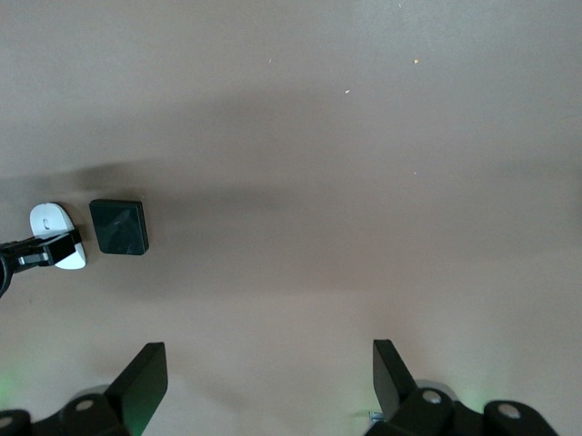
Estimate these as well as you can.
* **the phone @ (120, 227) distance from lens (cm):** 50.7
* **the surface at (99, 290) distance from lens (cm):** 58.3
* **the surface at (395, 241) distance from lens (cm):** 50.1
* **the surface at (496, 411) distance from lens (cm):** 9.5
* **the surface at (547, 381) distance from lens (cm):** 58.8
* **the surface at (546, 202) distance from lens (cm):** 45.8
